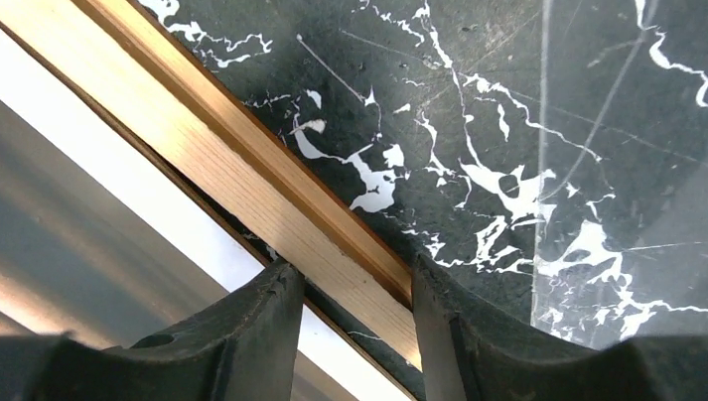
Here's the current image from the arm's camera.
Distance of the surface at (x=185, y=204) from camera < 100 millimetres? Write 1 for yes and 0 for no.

0

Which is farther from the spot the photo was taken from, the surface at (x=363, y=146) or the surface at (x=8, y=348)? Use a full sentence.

Of the two, the surface at (x=363, y=146) and the surface at (x=8, y=348), the farther is the surface at (x=363, y=146).

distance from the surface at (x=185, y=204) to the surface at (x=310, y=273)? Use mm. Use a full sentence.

A straight line from the surface at (x=185, y=204) to the surface at (x=310, y=273) would be 43 millimetres long.

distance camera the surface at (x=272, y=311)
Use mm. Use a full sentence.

The surface at (x=272, y=311) lies at roughly 95 millimetres from the camera.

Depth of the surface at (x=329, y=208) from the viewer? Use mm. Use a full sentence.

From where the picture was taken, the surface at (x=329, y=208) is about 136 millimetres away.

